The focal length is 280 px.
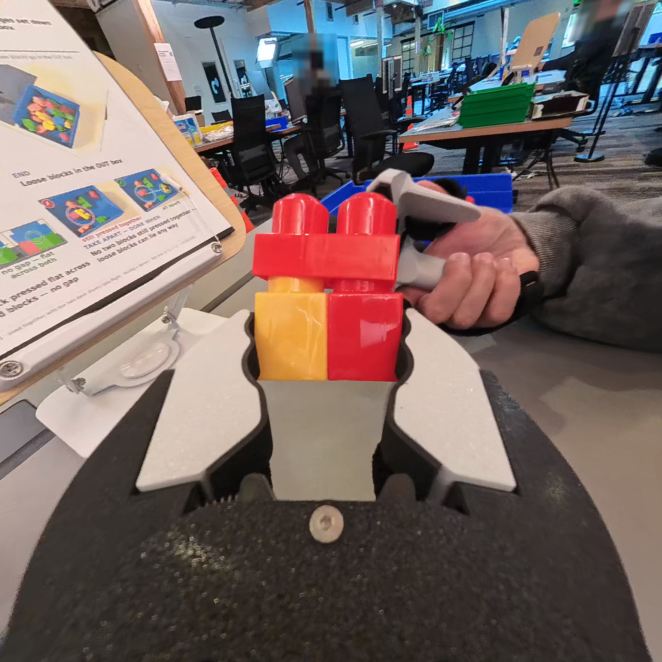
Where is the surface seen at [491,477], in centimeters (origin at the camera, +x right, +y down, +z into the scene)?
(3.5, 3.2, 6.0)

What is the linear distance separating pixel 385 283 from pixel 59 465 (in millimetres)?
372

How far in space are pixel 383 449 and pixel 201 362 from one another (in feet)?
0.208

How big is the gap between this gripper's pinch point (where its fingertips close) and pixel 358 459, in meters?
0.156

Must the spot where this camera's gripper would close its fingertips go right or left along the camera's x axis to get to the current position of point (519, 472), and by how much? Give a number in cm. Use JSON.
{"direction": "right", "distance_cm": 4.2}

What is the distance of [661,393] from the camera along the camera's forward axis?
242 mm

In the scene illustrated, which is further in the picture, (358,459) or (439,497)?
(358,459)

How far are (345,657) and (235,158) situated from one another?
317.4 centimetres

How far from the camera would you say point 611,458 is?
210 mm

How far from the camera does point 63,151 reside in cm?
24.5

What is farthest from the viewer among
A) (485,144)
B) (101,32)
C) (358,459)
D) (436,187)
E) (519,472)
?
(101,32)

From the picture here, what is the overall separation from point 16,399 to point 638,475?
0.657 m

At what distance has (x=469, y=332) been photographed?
0.830 feet

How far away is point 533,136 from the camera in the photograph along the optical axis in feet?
4.465

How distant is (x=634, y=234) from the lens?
0.217 m

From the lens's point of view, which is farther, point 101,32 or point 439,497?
point 101,32

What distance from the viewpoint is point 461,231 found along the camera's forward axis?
0.221 metres

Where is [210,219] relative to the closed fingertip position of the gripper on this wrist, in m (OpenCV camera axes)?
(-0.140, -0.120, 0.181)

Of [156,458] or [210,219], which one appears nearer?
[156,458]

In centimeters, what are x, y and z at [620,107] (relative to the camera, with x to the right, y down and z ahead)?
(424.6, -327.5, 407.4)

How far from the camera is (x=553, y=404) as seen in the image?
0.249 m

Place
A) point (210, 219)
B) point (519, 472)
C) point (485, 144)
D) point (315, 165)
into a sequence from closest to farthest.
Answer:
point (519, 472) → point (210, 219) → point (485, 144) → point (315, 165)

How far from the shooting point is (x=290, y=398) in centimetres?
29.9

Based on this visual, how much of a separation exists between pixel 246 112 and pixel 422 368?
10.188 ft

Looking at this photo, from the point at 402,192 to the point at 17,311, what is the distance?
283 millimetres

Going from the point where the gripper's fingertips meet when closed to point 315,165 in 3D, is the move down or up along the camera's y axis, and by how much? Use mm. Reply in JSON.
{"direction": "up", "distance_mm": 2029}

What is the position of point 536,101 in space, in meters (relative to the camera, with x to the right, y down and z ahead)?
(0.960, -1.073, 1.298)
